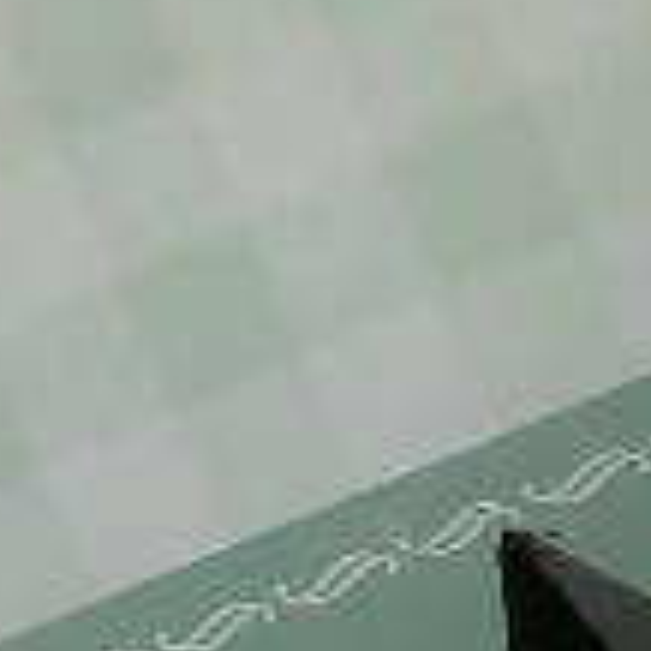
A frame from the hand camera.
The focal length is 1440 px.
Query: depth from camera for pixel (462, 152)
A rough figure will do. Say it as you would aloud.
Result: Thirty-seven centimetres.
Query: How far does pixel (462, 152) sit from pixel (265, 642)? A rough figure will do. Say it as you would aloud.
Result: Fourteen centimetres.
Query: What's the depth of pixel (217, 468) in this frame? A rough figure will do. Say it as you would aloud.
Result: Thirty-eight centimetres.
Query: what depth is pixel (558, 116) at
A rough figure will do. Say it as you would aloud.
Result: Thirty-seven centimetres.
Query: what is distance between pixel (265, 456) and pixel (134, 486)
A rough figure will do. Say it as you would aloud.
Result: Four centimetres.
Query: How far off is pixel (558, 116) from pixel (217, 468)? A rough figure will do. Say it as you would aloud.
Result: Thirteen centimetres.
